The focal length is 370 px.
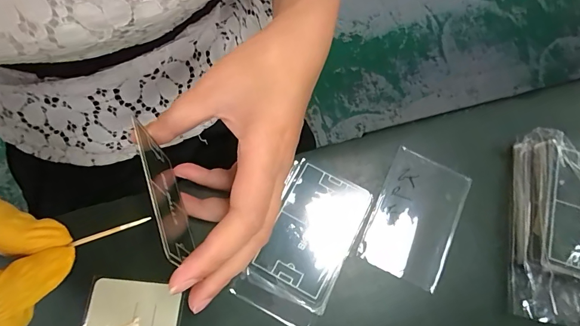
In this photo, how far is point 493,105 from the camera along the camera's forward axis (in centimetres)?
29.0

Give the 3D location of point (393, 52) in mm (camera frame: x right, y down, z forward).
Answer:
(337, -360, 1191)

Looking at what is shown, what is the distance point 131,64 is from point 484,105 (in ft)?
0.972

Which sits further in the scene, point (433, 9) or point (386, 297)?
point (433, 9)

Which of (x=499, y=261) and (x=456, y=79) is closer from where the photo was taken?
(x=499, y=261)

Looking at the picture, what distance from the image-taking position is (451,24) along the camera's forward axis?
1254 mm

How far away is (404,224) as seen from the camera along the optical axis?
10.04 inches

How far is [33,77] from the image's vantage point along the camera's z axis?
32.8 cm

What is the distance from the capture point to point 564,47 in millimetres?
1245

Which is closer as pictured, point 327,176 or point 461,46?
point 327,176

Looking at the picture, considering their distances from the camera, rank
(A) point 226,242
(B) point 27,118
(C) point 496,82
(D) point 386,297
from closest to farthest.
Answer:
1. (A) point 226,242
2. (D) point 386,297
3. (B) point 27,118
4. (C) point 496,82

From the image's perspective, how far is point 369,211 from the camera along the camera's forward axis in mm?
255

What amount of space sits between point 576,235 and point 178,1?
29.7 cm

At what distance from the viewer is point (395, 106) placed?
1127 millimetres

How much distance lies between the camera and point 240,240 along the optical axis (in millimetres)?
174

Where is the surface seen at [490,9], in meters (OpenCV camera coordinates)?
(0.713, -0.546, 1.294)

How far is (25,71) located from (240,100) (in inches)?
9.59

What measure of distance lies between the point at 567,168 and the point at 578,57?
4.604 feet

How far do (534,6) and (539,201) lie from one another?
4.731 feet

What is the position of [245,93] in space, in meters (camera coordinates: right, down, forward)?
(-0.025, -0.039, 0.205)

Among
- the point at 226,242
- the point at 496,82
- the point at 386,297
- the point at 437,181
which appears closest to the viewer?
the point at 226,242

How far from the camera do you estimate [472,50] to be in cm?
124.2

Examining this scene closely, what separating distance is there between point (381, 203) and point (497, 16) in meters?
1.334
